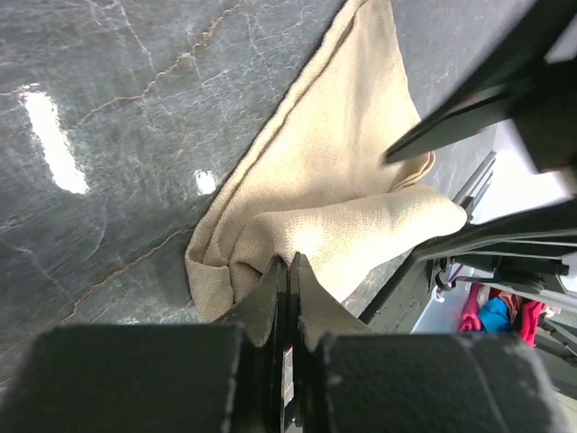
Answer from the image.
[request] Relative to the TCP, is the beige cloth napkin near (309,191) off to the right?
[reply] yes
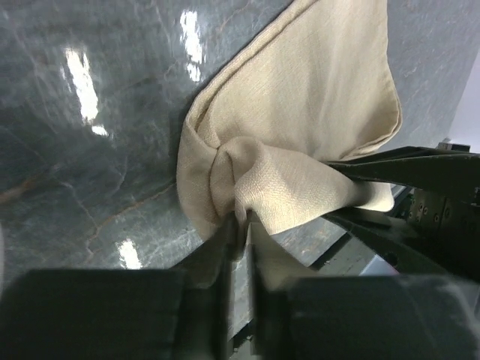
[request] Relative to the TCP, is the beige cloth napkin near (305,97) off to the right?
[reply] yes
